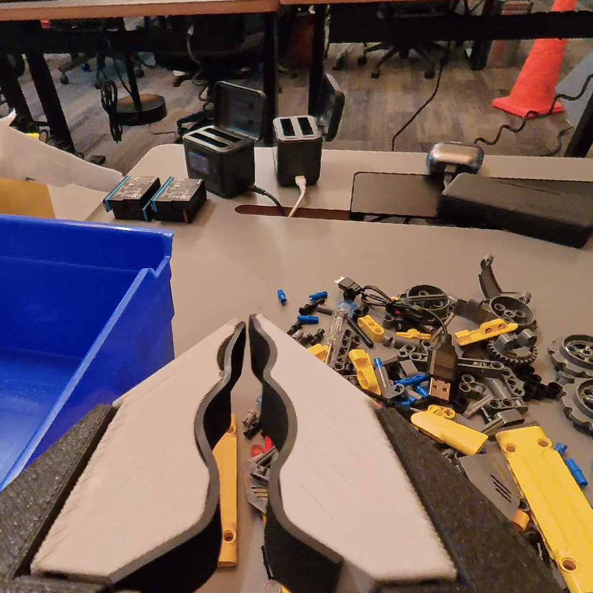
<question>closest to cam between the spot at (425, 500) and the spot at (516, 104)?</question>
<answer>the spot at (425, 500)</answer>
<question>closest to cam between the spot at (36, 33) and the spot at (553, 339)?</question>
<answer>the spot at (553, 339)</answer>
<question>closest to cam between the spot at (252, 465) and the spot at (471, 529)?</question>
<answer>the spot at (471, 529)</answer>
